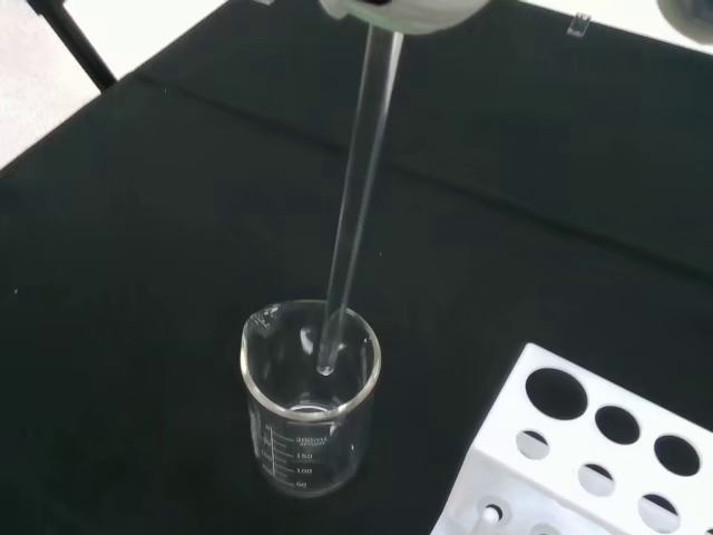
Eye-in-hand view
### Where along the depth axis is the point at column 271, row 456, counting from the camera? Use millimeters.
It's roughly 353 mm from the lens.

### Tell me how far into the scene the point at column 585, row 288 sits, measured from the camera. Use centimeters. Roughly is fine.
50 cm or so.

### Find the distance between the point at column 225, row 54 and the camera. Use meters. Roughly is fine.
It's roughly 0.67 m from the lens.

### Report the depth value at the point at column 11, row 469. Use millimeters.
Depth: 378 mm.

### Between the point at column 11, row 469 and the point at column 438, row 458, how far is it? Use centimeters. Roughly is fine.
24 cm or so.

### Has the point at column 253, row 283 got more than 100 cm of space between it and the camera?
No.

